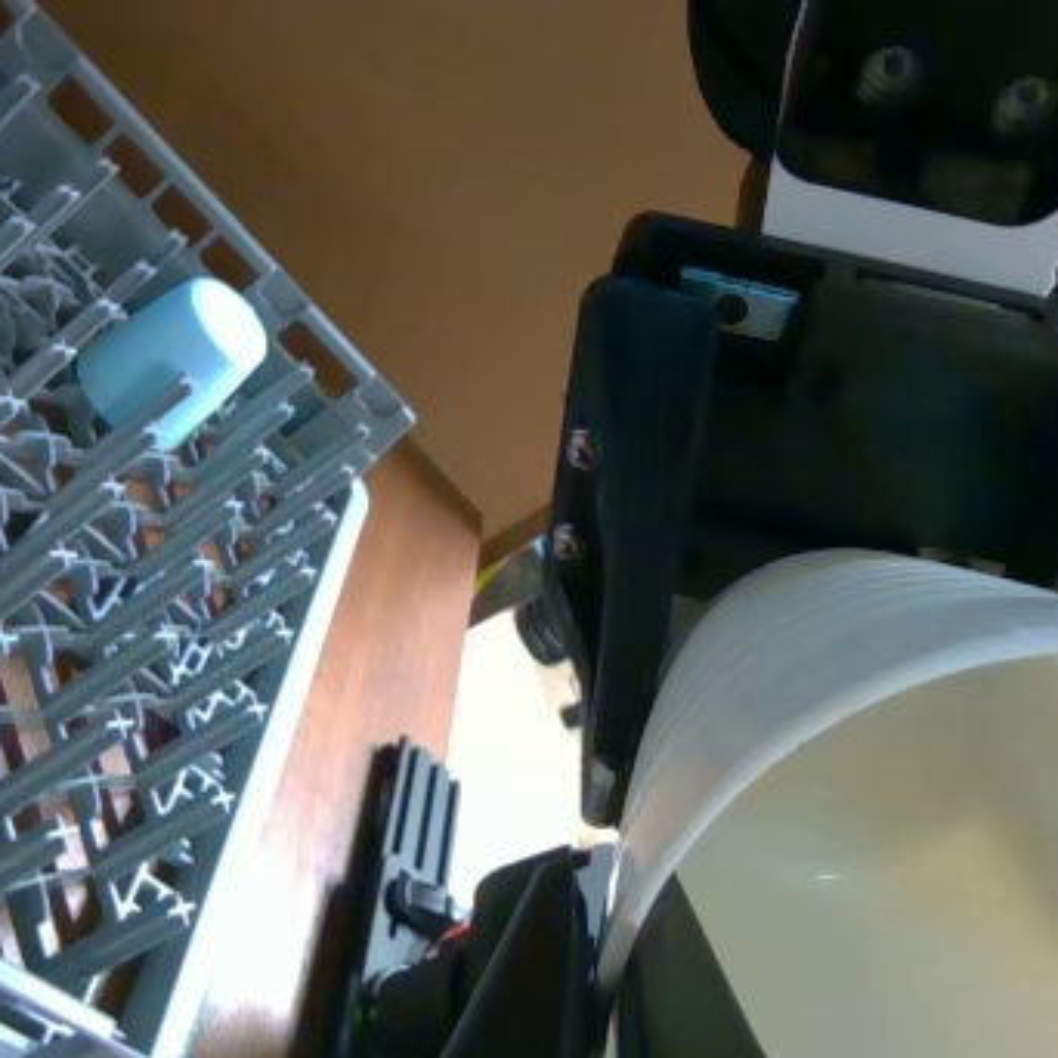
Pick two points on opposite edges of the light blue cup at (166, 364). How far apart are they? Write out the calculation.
Actual size: about 10.1 cm
Edges: (110, 421), (237, 294)
Size in pixels = sqrt((237 - 110)^2 + (421 - 294)^2) = 180 px
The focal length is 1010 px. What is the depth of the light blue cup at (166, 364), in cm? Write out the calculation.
Depth = focal length * actual size / size in pixels = 1010 * 10.1 / 180 = 56.7 cm
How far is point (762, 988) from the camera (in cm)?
13.4
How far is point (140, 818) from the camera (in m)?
0.48
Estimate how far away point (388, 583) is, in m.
0.77
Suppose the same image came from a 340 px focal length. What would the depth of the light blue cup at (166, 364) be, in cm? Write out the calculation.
Depth = focal length * actual size / size in pixels = 340 * 10.1 / 180 = 19.1 cm
